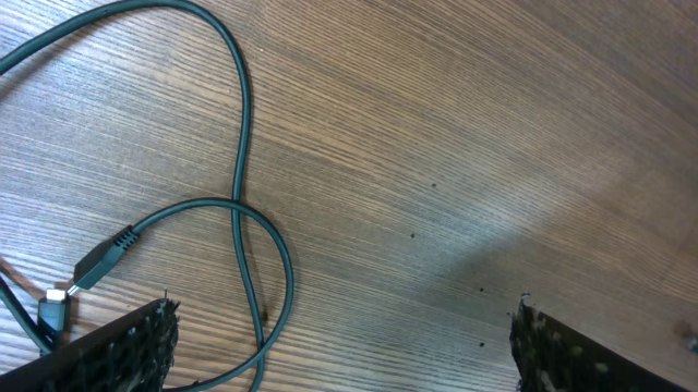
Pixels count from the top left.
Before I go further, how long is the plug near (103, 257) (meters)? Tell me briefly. Around 0.046 m, longest side.
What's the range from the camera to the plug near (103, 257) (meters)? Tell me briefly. I'd estimate 0.207 m.
